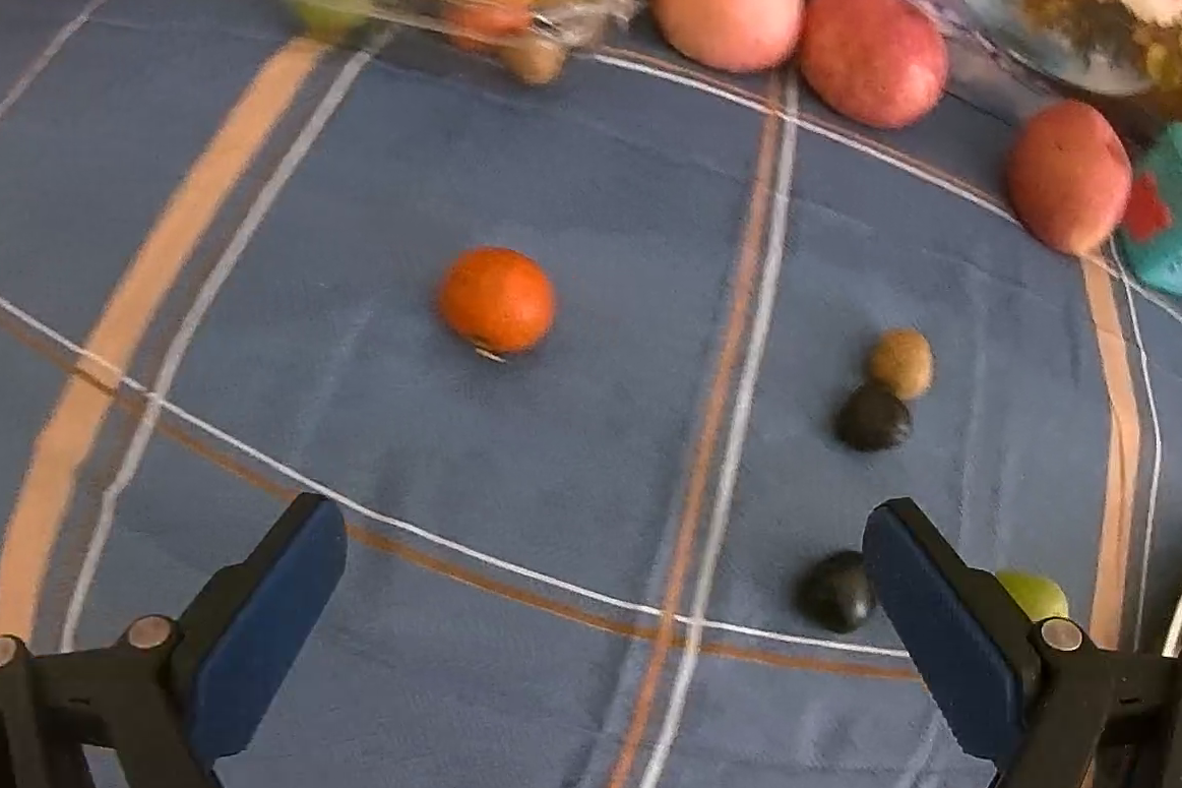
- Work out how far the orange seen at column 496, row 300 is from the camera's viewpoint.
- The distance from the camera to the orange seen at column 496, row 300 comes out to 18.9 cm.
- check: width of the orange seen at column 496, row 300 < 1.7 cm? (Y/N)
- N.
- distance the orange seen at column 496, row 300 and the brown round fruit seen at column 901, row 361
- The orange seen at column 496, row 300 and the brown round fruit seen at column 901, row 361 are 14.6 cm apart.
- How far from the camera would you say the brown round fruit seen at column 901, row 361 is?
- From the viewpoint of this photo, the brown round fruit seen at column 901, row 361 is 21.1 cm away.
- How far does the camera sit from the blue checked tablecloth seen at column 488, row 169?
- The z-distance from the camera to the blue checked tablecloth seen at column 488, row 169 is 24.4 cm.
